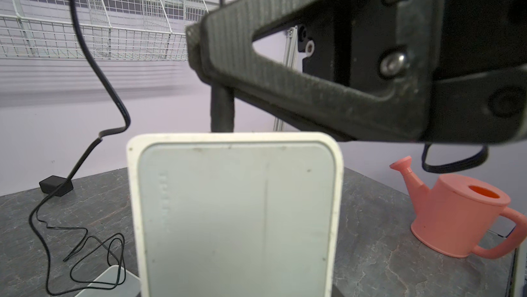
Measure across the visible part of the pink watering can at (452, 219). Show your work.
Actual size ~ 14.1 cm
Edge pixels: (442, 253), (467, 176)
Apparent size = sqrt((467 - 442)**2 + (253 - 176)**2) = 81 px
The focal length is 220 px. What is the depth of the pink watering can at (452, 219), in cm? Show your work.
Depth = focal length * actual size / apparent size = 220 * 14.1 / 81 = 38.3 cm
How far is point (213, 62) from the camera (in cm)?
6.5
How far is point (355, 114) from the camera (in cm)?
7.3
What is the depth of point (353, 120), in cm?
7.4
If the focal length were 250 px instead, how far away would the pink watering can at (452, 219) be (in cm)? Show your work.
Depth = focal length * actual size / apparent size = 250 * 14.1 / 81 = 43.5 cm
